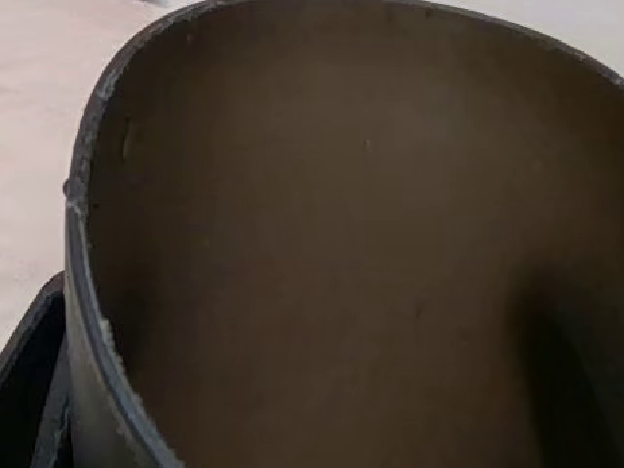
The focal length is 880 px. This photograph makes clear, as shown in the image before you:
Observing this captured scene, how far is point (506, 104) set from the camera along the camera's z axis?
11.7cm

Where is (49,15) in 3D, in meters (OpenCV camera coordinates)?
(-0.227, -0.187, 0.768)

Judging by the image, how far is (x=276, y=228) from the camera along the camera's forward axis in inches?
5.10

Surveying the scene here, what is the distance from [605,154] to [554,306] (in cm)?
2.1

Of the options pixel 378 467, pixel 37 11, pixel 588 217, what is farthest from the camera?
pixel 37 11

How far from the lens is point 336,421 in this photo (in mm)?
147

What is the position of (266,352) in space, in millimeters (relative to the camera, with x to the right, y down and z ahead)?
(-7, 19, 141)

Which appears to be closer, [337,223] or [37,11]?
[337,223]

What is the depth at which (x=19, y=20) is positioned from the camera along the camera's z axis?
74.8 cm

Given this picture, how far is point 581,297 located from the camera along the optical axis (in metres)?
0.12

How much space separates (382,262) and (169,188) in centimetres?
3.5

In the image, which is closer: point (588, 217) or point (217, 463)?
point (588, 217)

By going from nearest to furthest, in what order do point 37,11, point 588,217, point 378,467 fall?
point 588,217, point 378,467, point 37,11

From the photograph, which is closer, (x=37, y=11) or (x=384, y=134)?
(x=384, y=134)

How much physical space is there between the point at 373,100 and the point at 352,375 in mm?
46

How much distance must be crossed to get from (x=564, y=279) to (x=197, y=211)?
4.9 centimetres

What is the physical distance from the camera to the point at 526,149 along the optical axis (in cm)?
11.8

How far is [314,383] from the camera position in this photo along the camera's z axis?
0.14 m

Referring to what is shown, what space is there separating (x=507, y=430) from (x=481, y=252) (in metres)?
0.03

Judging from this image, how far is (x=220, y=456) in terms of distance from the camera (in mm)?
149

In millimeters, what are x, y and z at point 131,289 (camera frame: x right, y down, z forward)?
(-24, 7, 117)

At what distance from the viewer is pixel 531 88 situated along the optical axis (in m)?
0.11
